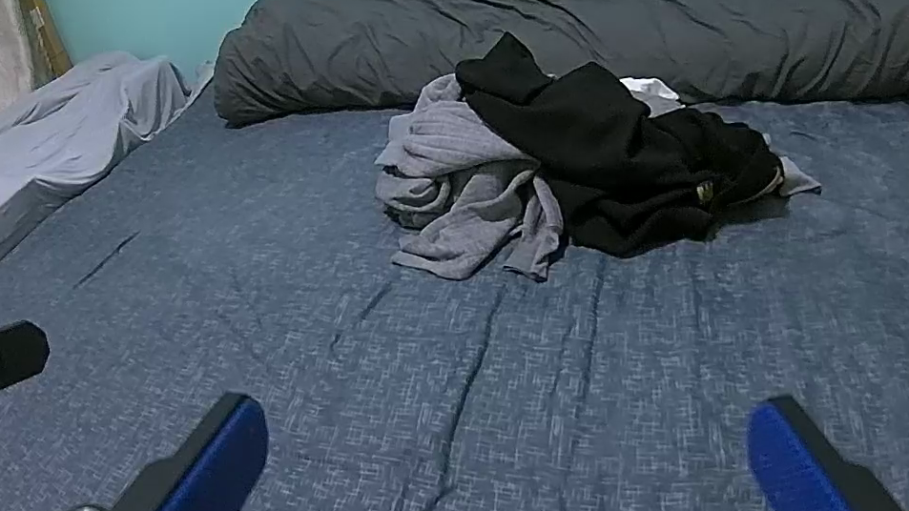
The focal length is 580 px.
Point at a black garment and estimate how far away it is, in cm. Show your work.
Position in the image: (633, 179)
Edges: (571, 240), (631, 95)
Size in pixels = √((631 - 571)² + (240 - 95)²) = 157 px
Real size ≈ 19.6 cm
Depth = focal length × real size / size in pixels = 580 × 19.6 / 157 = 72.4 cm
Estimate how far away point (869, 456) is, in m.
0.392
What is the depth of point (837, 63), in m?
0.865
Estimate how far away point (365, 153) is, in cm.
100.8
